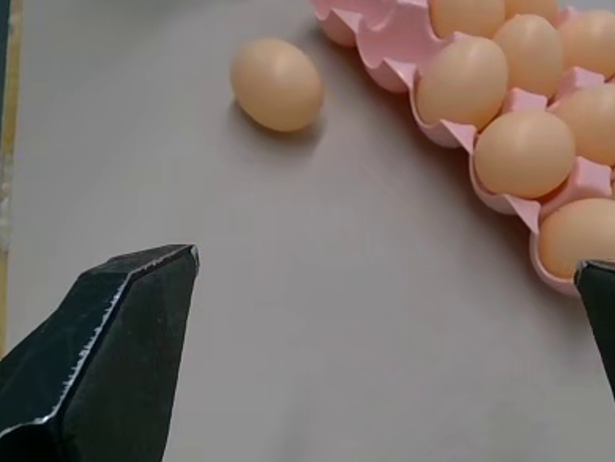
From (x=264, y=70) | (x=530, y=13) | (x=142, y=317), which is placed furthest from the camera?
(x=530, y=13)

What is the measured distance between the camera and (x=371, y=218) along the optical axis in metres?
0.280

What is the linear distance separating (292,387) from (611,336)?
0.151 metres

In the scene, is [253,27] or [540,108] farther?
[253,27]

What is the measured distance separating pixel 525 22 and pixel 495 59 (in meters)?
0.039

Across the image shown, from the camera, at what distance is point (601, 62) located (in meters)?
0.315

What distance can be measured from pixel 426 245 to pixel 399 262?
0.017 meters

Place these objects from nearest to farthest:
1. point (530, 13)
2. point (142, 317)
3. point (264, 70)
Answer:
point (142, 317)
point (264, 70)
point (530, 13)

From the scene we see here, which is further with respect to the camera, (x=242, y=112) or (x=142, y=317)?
(x=242, y=112)

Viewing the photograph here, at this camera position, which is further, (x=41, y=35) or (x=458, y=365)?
(x=41, y=35)

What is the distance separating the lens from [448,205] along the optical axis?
0.960 feet

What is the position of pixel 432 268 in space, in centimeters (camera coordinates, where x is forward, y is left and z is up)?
(26.9, -5.5, -1.6)

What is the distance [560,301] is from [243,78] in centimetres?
17.3

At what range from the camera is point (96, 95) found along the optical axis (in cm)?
30.4

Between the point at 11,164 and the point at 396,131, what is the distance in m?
0.178

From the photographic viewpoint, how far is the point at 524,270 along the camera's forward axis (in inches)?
10.87

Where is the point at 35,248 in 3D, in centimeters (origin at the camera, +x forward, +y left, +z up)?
(25.3, 10.7, -0.7)

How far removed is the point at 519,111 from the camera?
10.62 inches

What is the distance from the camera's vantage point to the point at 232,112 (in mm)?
307

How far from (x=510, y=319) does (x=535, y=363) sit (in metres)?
0.021

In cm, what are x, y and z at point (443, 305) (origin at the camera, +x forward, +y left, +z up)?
(25.8, -5.7, -3.1)

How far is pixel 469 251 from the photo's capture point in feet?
0.911

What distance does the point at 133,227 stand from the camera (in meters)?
0.263
